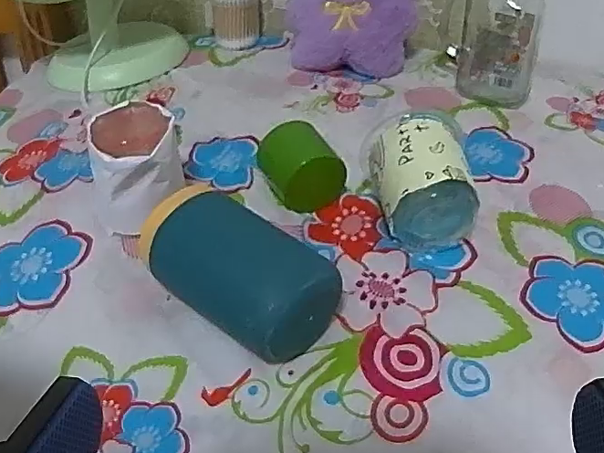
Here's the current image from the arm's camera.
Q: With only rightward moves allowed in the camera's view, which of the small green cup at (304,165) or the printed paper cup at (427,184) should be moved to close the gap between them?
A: the small green cup
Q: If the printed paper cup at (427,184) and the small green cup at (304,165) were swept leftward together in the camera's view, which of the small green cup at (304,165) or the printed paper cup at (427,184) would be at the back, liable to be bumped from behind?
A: the printed paper cup
